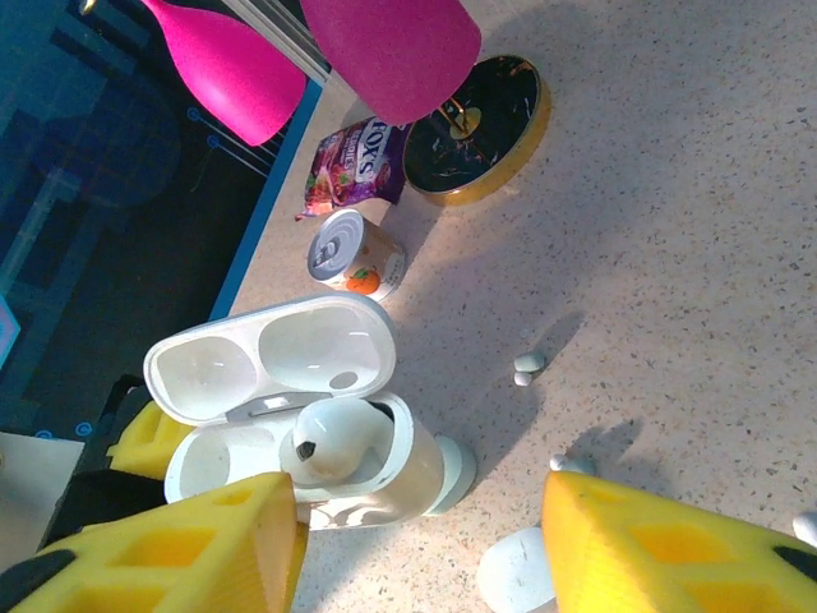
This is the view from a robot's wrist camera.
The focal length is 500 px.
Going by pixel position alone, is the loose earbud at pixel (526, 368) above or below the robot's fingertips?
Above
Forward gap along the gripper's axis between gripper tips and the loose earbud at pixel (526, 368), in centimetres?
22.6
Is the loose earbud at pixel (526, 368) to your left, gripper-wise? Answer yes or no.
No
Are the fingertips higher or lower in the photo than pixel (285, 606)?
Higher
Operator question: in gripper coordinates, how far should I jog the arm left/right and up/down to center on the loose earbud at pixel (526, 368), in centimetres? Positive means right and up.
7.8, -11.7
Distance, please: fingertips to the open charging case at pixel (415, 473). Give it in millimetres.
4
